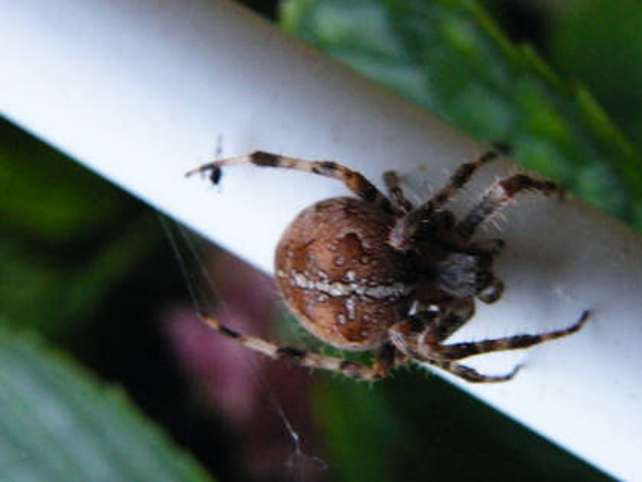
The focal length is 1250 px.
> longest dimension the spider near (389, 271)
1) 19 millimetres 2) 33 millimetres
2
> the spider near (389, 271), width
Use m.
0.016 metres
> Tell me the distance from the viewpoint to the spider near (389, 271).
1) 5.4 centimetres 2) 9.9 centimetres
2
